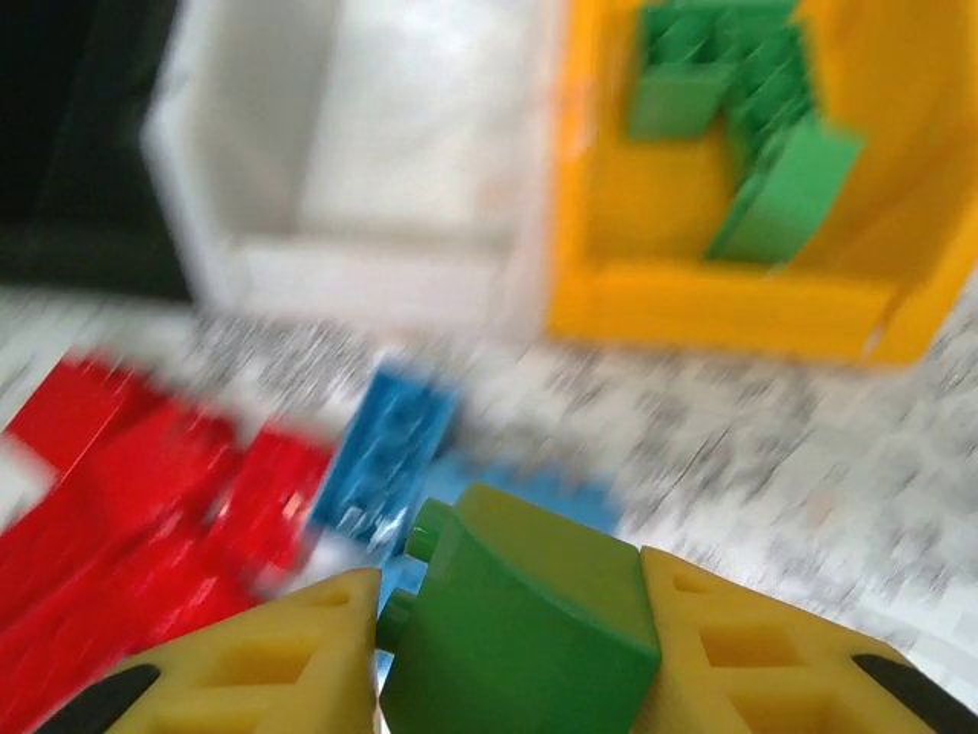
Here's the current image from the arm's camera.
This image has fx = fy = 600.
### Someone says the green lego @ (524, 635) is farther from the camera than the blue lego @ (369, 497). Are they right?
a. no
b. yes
a

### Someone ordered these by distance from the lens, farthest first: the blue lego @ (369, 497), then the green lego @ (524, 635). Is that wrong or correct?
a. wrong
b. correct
b

